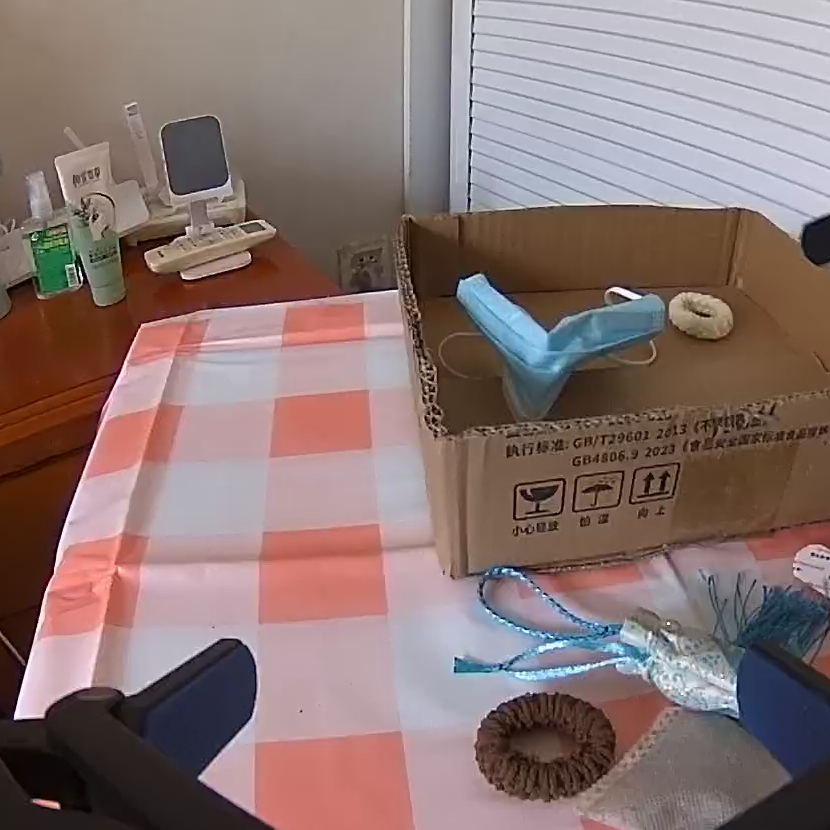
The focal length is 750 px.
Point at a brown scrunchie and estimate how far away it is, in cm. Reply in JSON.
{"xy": [513, 771], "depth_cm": 23.6}
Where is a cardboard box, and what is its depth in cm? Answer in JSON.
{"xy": [818, 410], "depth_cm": 29.4}
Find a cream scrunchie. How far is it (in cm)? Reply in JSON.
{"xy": [696, 315], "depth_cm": 48.0}
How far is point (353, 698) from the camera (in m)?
0.273
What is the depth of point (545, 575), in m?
0.322
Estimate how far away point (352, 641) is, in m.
0.293
